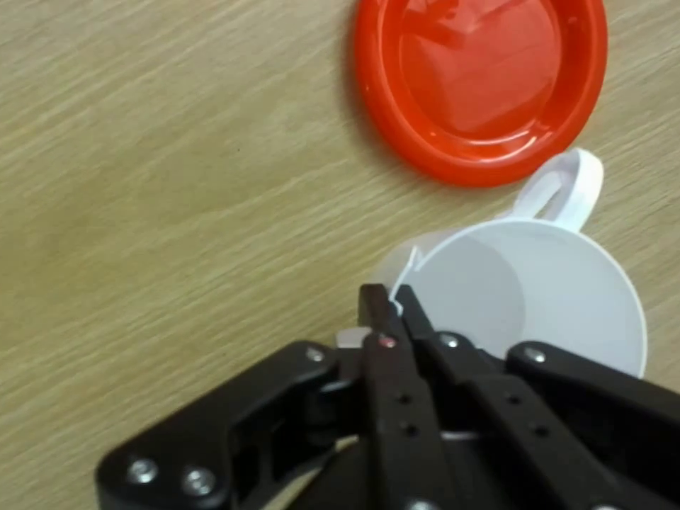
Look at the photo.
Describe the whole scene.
A black gripper reaches in from the bottom of the view, with its tips at the rim of a white cup. A round, glossy red plate lies nearby, and both objects are on a light surface with a wood grain.
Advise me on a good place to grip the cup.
Grip it by the loop handle on its side, or pinch its rim.
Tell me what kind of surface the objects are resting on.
They are resting on a light brown surface with a wood-grain pattern.
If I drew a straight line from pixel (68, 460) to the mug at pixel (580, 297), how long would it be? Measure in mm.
233
